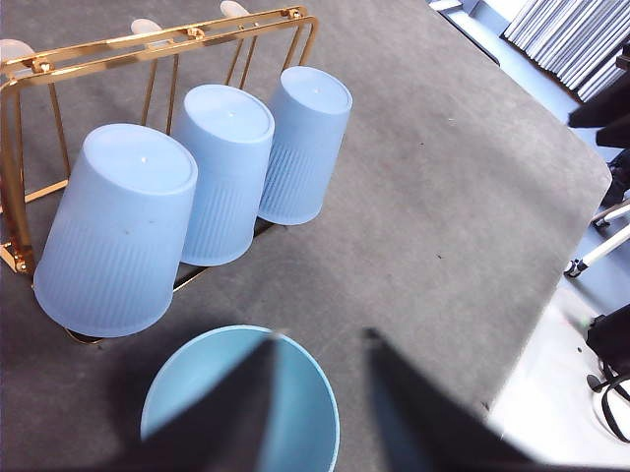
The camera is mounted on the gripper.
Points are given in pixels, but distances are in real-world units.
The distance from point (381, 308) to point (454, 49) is 0.605 meters.
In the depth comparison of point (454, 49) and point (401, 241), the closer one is point (401, 241).
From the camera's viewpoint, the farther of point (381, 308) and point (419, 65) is point (419, 65).
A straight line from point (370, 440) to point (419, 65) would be 0.603 meters long.
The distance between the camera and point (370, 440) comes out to 0.351 meters.
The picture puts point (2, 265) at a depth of 0.319 meters.
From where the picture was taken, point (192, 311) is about 0.354 meters away.
